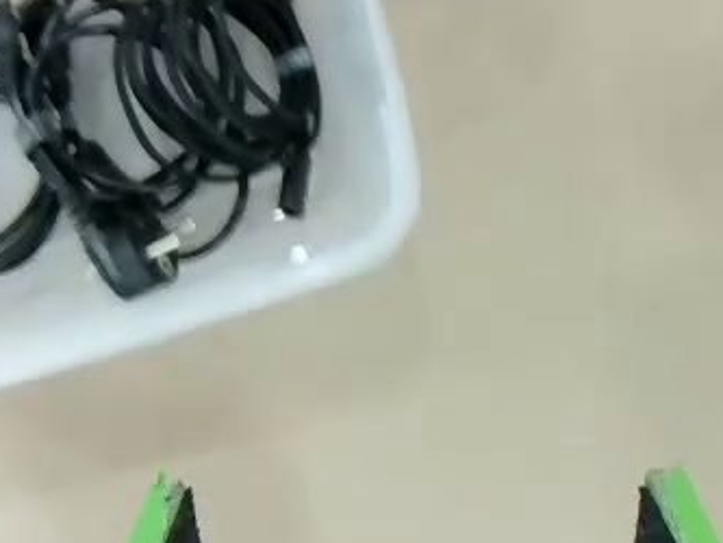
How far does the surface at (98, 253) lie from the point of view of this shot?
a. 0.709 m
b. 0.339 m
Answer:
b
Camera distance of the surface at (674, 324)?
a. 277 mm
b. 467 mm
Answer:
b
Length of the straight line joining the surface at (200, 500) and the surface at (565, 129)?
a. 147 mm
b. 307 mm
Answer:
b
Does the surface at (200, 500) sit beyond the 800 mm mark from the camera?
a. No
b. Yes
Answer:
a
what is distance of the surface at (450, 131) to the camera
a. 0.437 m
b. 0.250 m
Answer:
a
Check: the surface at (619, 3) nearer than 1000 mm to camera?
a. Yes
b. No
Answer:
a
